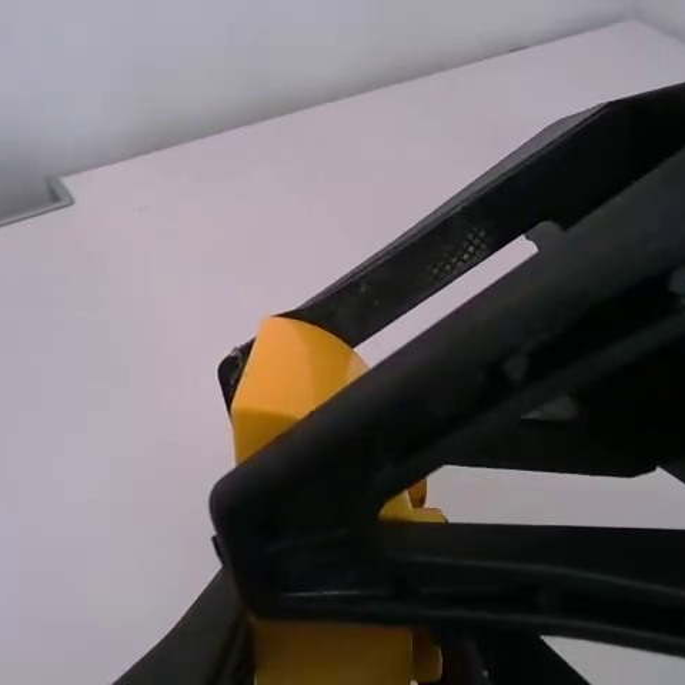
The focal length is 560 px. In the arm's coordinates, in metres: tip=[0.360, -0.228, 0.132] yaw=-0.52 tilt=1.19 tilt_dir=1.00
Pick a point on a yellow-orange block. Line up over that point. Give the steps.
Yellow-orange block: pixel (290, 376)
Spot straight below the gripper: (353, 550)
Offset right in the image ≈ -0.013 m
Offset up in the image ≈ 0.009 m
Image right, in the arm's axes = (cos(yaw), sin(yaw)) = (cos(-0.52), sin(-0.52)) = (0.868, -0.497)
Image up, in the arm's axes = (-sin(yaw), cos(yaw)) = (0.497, 0.868)
Move = offset right × image right + offset up × image up = -0.013 × (0.868, -0.497) + 0.009 × (0.497, 0.868) = (-0.007, 0.014) m
Goal = tip + move = (0.360, -0.228) + (-0.007, 0.014) = (0.353, -0.214) m
Length of the move = √((-0.007)² + 0.014²) = 0.016 m
Already lined up (within 0.02 m)? 0.016 < 0.02, so yes
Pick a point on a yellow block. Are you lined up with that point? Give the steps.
Yellow block: pixel (331, 652)
Spot straight below the gripper: (353, 550)
Offset right in the image ≈ -0.004 m
Offset up in the image ≈ -0.019 m
Image right, in the arm's axes = (cos(yaw), sin(yaw)) = (cos(-0.52), sin(-0.52)) = (0.868, -0.497)
Image up, in the arm's axes = (-sin(yaw), cos(yaw)) = (0.497, 0.868)
Move = offset right × image right + offset up × image up = -0.004 × (0.868, -0.497) + (-0.019) × (0.497, 0.868) = (-0.013, -0.015) m
Goal = tip + move = (0.360, -0.228) + (-0.013, -0.015) = (0.347, -0.243) m
Length of the move = √((-0.013)² + (-0.015)²) = 0.01985 m
Lined up (within 0.02 m)? 0.01985 < 0.02, so yes
